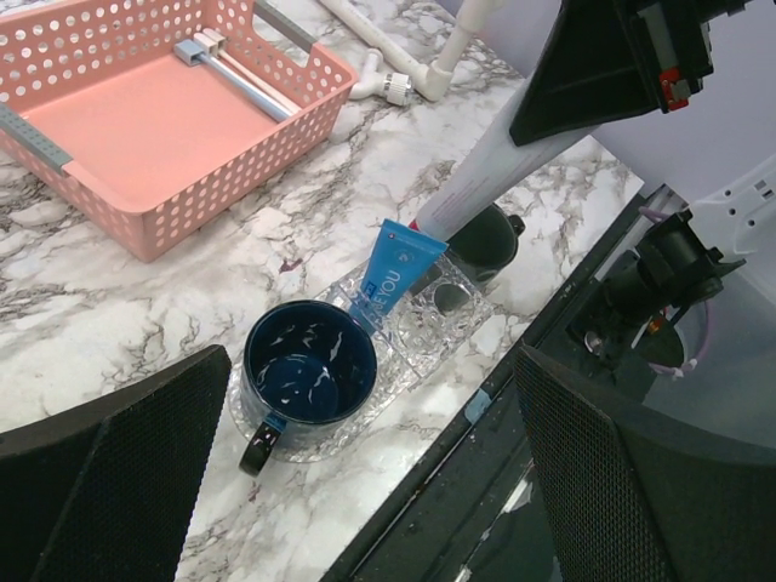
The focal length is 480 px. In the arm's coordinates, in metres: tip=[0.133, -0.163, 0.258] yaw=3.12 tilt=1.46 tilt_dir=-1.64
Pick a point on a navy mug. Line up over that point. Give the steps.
Navy mug: at (308, 358)
Going straight down, the gripper lands at: (269, 498)
Gap right in the image: about 0.016 m
Gap up in the image: about 0.107 m
Image right, in the arm's axes = (cos(yaw), sin(yaw)) = (cos(3.12), sin(3.12)) = (-1.000, 0.022)
Image up, in the arm's axes = (-sin(yaw), cos(yaw)) = (-0.022, -1.000)
Move = gap right * image right + gap up * image up = 0.016 * (-1.000, 0.022) + 0.107 * (-0.022, -1.000) = (-0.018, -0.107) m
Goal = tip + move = (0.133, -0.163) + (-0.018, -0.107) = (0.115, -0.270) m
Distance to move = sqrt((-0.018)^2 + (-0.107)^2) = 0.109 m
Lined up to begin with (within 0.02 m)? 0.109 >= 0.02, so no
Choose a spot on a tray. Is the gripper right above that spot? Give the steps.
Tray: at (418, 338)
Going straight down, the gripper lands at: (269, 498)
Gap right in the image: about 0.087 m
Gap up in the image: about 0.105 m
Image right, in the arm's axes = (cos(yaw), sin(yaw)) = (cos(3.12), sin(3.12)) = (-1.000, 0.022)
Image up, in the arm's axes = (-sin(yaw), cos(yaw)) = (-0.022, -1.000)
Move = gap right * image right + gap up * image up = 0.087 * (-1.000, 0.022) + 0.105 * (-0.022, -1.000) = (-0.089, -0.103) m
Goal = tip + move = (0.133, -0.163) + (-0.089, -0.103) = (0.044, -0.266) m
Distance to move = sqrt((-0.089)^2 + (-0.103)^2) = 0.136 m
Lined up (within 0.02 m)? 0.136 >= 0.02, so no
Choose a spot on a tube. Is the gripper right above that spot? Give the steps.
Tube: at (405, 254)
Going straight down, the gripper lands at: (269, 498)
Gap right in the image: about 0.056 m
Gap up in the image: about 0.136 m
Image right, in the arm's axes = (cos(yaw), sin(yaw)) = (cos(3.12), sin(3.12)) = (-1.000, 0.022)
Image up, in the arm's axes = (-sin(yaw), cos(yaw)) = (-0.022, -1.000)
Move = gap right * image right + gap up * image up = 0.056 * (-1.000, 0.022) + 0.136 * (-0.022, -1.000) = (-0.059, -0.135) m
Goal = tip + move = (0.133, -0.163) + (-0.059, -0.135) = (0.074, -0.298) m
Distance to move = sqrt((-0.059)^2 + (-0.135)^2) = 0.147 m
Lined up (within 0.02 m)? 0.147 >= 0.02, so no
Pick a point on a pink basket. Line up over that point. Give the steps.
Pink basket: at (143, 138)
Going straight down, the gripper lands at: (269, 498)
Gap right in the image: about -0.167 m
Gap up in the image: about 0.317 m
Image right, in the arm's axes = (cos(yaw), sin(yaw)) = (cos(3.12), sin(3.12)) = (-1.000, 0.022)
Image up, in the arm's axes = (-sin(yaw), cos(yaw)) = (-0.022, -1.000)
Move = gap right * image right + gap up * image up = -0.167 * (-1.000, 0.022) + 0.317 * (-0.022, -1.000) = (0.160, -0.321) m
Goal = tip + move = (0.133, -0.163) + (0.160, -0.321) = (0.293, -0.484) m
Distance to move = sqrt(0.160^2 + (-0.321)^2) = 0.359 m
Lined up to begin with (within 0.02 m)? 0.359 >= 0.02, so no
